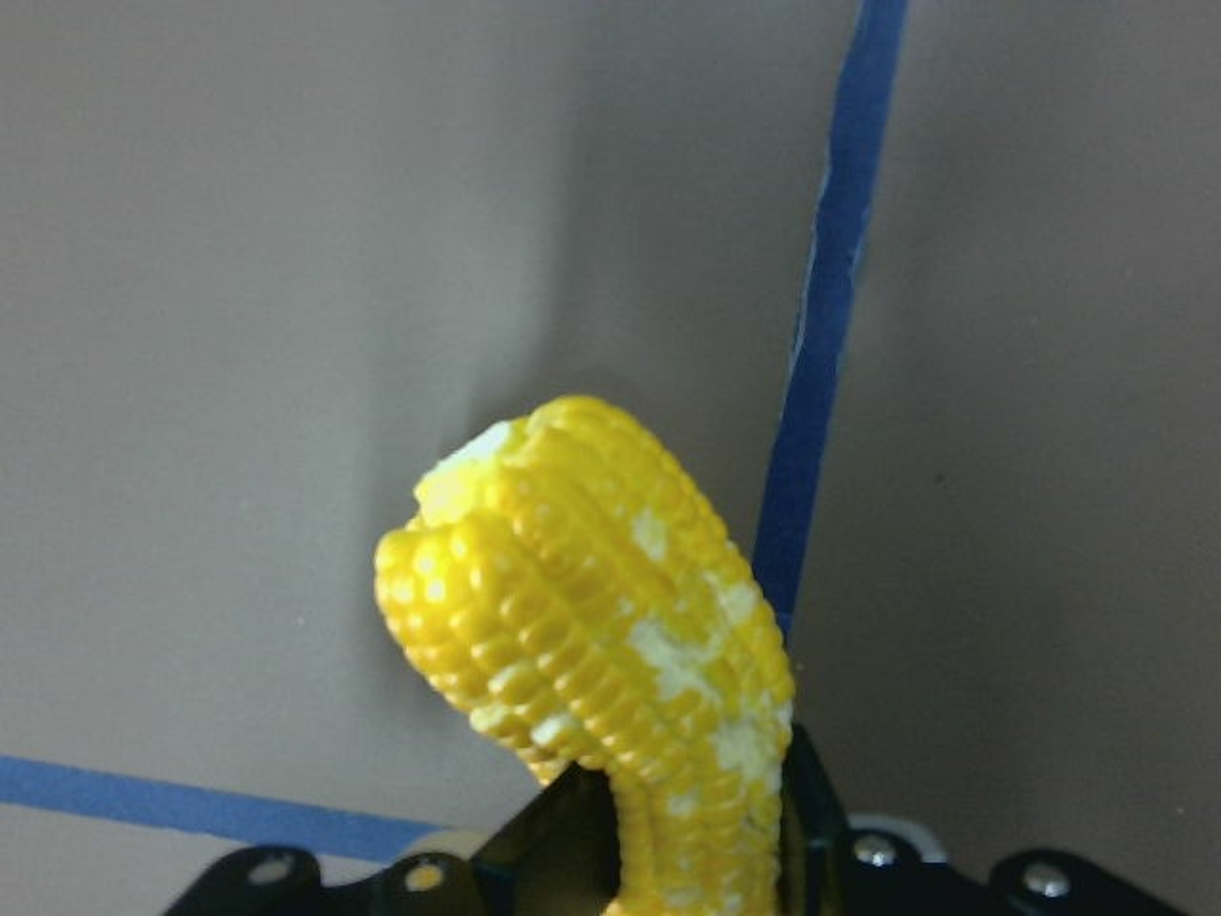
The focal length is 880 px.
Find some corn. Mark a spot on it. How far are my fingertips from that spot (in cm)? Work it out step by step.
Where the fingertips would meet: pixel (684, 779), depth ~ 16.0 cm
Corn: pixel (565, 586), depth ~ 12.5 cm
Forward = object depth - fingertip depth = 12.5 - 16.0 = -3.5 cm
Right of the fingertips ~ -1.9 cm
Down from the fingertips ~ -4.0 cm
Total distance = sqrt(forward**2 + right**2 + down**2) = sqrt((-3.5)**2 + (-1.9)**2 + (-4.0)**2) = 5.6 cm
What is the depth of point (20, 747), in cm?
17.9
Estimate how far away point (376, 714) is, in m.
0.178
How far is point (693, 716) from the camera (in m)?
0.130
